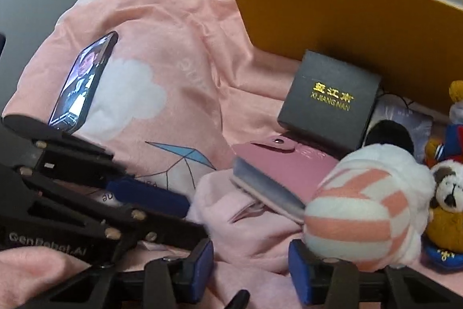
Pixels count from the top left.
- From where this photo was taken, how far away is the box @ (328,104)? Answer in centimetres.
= 25.0
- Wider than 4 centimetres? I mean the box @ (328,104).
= Yes.
